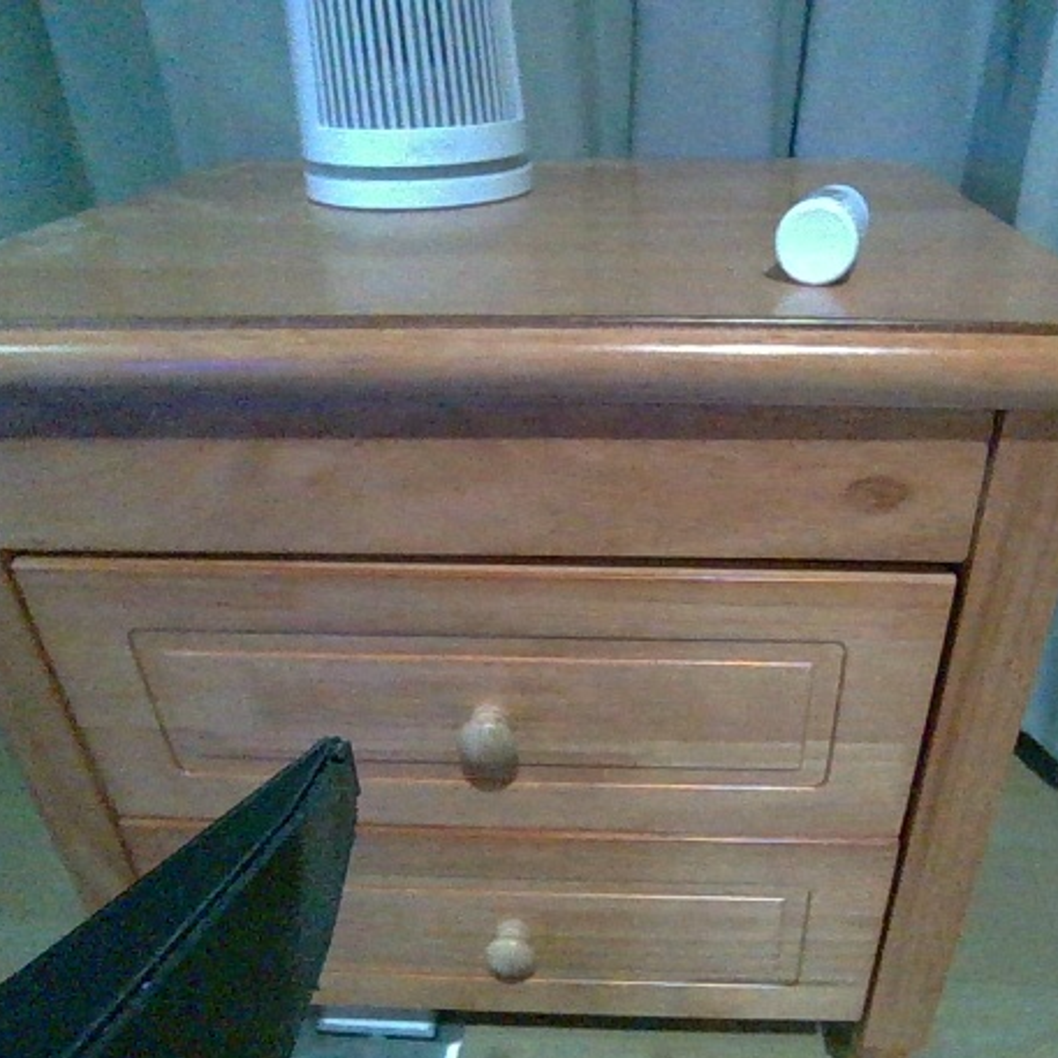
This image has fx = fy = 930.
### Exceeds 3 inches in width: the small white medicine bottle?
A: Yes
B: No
B

